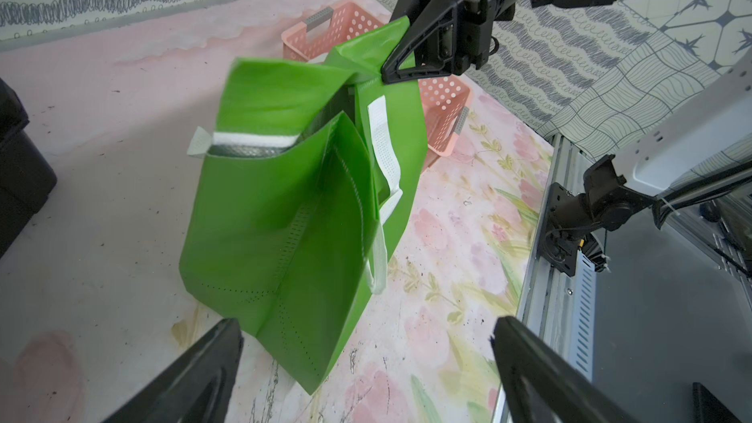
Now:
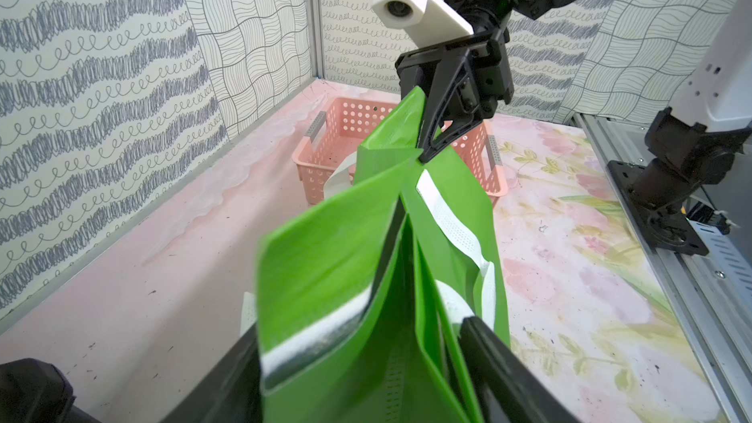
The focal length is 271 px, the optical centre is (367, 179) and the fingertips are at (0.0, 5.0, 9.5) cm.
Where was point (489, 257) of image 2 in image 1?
[402, 187]
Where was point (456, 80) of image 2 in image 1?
[440, 21]
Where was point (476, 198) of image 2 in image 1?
[416, 142]
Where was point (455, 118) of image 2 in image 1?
[429, 61]
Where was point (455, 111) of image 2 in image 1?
[431, 54]
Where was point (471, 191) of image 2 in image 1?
[414, 134]
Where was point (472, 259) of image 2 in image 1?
[387, 181]
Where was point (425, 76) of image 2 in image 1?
[419, 6]
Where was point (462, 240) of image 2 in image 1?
[387, 164]
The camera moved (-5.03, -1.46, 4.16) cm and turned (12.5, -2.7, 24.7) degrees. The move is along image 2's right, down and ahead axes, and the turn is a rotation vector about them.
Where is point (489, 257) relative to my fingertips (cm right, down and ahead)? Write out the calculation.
In image 1: (402, 187)
Lens distortion: small
Without the rotation = (402, 187) rotated by (-12.5, 2.7, -24.7) degrees = (429, 227)
Parallax in x = 429 − 489 = -60 px
Pixels from centre = 429 − 367 = 62 px
Depth = (focal length × move right − pixels from centre × move ahead) ÷ parallax = (271 × (-5.03) − 62 × 4.16) ÷ (-60) = (-1363.13 − 257.92) ÷ (-60) = -1621.05 ÷ (-60) = 27.0 cm
Right of the camera ≈ 12.2 cm
Down from the camera ≈ 7.3 cm
From the fingertips = (right, down, depth) − fingertips = (12.2, 7.3, 27.0) − (0.0, 5.0, 9.5) = (12.2, 2.3, 17.5) cm
Between the fingers? no
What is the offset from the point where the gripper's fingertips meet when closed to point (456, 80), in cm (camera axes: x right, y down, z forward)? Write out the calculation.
In image 1: (440, 21)
Lens distortion: small
Without the rotation = (440, 21) rotated by (-12.5, 2.7, -24.7) degrees = (391, 74)
Parallax in x = 391 − 456 = -65 px
Pixels from centre = 391 − 367 = 24 px
Depth = (focal length × move right − pixels from centre × move ahead) ÷ parallax = (271 × (-5.03) − 24 × 4.16) ÷ (-65) = (-1363.13 − 99.84) ÷ (-65) = -1462.97 ÷ (-65) = 22.5 cm
Right of the camera ≈ 7.5 cm
Down from the camera ≈ -7.7 cm
From the fingertips = (right, down, depth) − fingertips = (7.5, -7.7, 22.5) − (0.0, 5.0, 9.5) = (7.5, -12.7, 13.0) cm
Between the fingers? no
